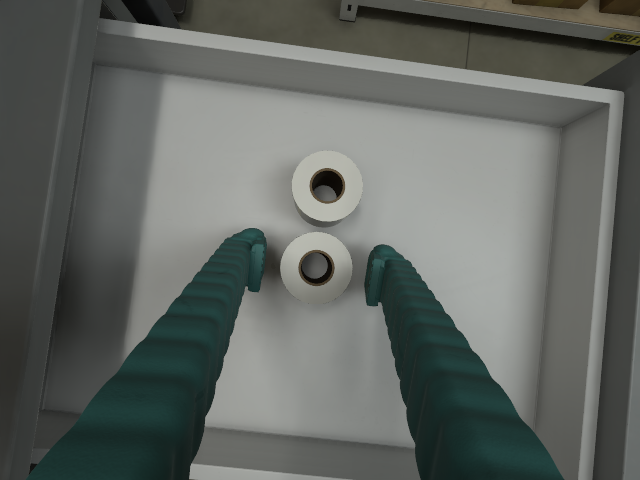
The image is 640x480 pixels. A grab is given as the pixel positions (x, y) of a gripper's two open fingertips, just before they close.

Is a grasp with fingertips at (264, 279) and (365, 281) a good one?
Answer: Yes

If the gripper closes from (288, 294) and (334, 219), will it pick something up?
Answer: No

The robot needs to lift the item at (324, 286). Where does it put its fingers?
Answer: [[280, 296], [350, 238]]

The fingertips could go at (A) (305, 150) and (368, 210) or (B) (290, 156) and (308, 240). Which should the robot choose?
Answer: A

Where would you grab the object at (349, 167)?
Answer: [[282, 179], [368, 206]]

